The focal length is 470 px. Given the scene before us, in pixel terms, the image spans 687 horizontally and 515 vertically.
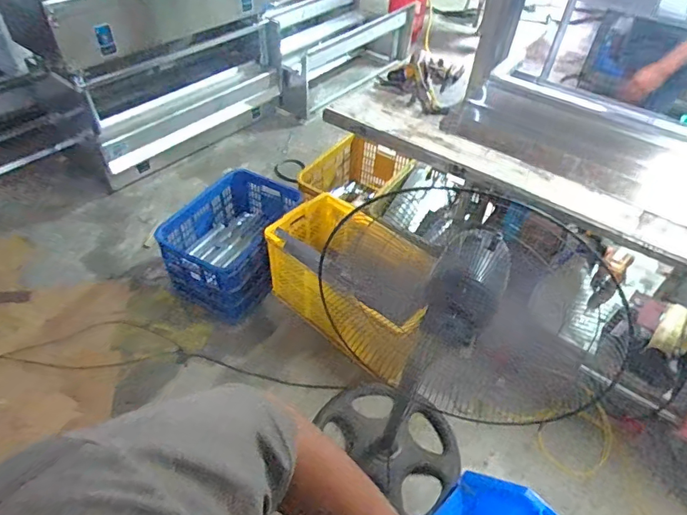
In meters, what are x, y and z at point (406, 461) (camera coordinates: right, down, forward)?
(0.181, 0.592, 1.348)

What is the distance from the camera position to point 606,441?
1.494 meters

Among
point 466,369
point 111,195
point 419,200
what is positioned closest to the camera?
point 466,369

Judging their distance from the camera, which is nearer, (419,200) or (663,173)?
(419,200)

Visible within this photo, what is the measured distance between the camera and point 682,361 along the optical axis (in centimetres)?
145.9

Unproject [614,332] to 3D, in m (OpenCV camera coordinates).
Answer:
(0.922, 0.255, 1.586)

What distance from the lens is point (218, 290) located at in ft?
5.773

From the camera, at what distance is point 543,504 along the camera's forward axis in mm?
490

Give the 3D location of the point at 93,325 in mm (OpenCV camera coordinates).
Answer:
(-924, 253, 1720)

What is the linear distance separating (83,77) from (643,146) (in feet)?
8.711

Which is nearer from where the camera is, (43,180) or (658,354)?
(658,354)

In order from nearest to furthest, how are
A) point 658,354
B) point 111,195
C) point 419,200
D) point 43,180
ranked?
point 658,354 < point 419,200 < point 111,195 < point 43,180

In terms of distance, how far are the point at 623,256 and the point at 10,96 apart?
2.708 metres

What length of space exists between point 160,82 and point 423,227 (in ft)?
4.969

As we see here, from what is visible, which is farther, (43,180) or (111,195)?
(43,180)

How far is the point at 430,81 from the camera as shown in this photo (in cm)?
164.2

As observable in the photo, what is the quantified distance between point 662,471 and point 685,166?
5.019 feet

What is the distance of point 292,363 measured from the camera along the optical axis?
175.3cm

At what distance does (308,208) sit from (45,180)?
150.9 cm

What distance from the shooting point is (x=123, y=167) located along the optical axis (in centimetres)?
219.8

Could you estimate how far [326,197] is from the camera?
1.893 metres

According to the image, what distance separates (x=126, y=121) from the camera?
7.224ft

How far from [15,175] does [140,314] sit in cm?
118.5
